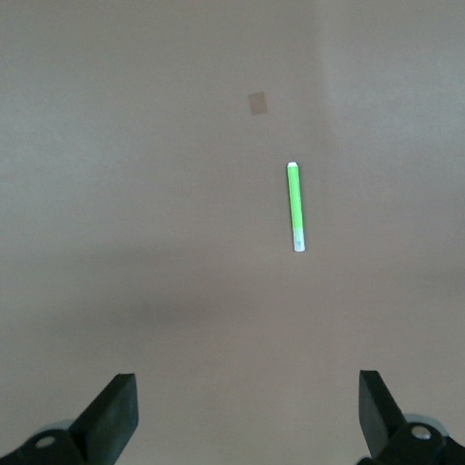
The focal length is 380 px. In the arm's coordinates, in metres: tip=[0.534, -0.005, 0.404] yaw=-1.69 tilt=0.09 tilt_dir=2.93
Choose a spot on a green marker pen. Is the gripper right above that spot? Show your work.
Green marker pen: at (293, 167)
Where the gripper would land: (268, 229)
Offset right in the picture ≈ 0.036 m
Offset up in the picture ≈ 0.092 m
Picture right, in the arm's axes = (cos(yaw), sin(yaw)) = (cos(-1.69), sin(-1.69)) = (-0.119, -0.993)
Picture up, in the arm's axes = (-sin(yaw), cos(yaw)) = (0.993, -0.119)
Move = offset right × picture right + offset up × picture up = 0.036 × (-0.119, -0.993) + 0.092 × (0.993, -0.119) = (0.087, -0.047) m
Goal = tip + move = (0.534, -0.005) + (0.087, -0.047) = (0.621, -0.052) m
Length of the move = √(0.087² + (-0.047)²) = 0.099 m
Lined up (within 0.02 m)? 0.099 ≥ 0.02, so no
